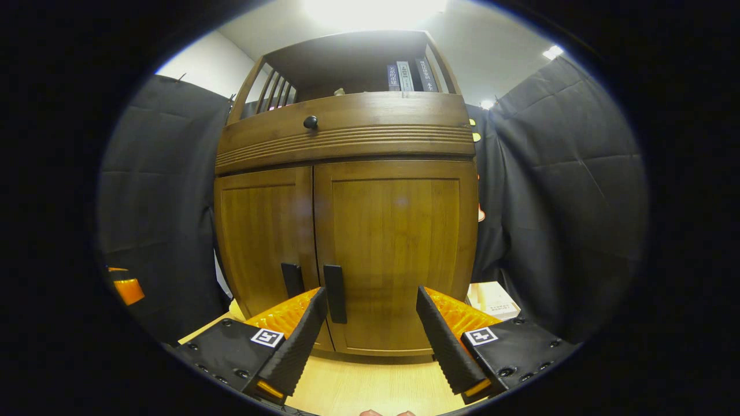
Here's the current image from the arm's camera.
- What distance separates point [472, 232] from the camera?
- 268 millimeters
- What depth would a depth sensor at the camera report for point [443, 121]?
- 266 millimeters
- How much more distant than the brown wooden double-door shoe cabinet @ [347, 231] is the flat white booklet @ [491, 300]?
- 183 millimeters
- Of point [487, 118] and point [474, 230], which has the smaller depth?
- point [474, 230]
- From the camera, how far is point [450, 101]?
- 261 millimeters
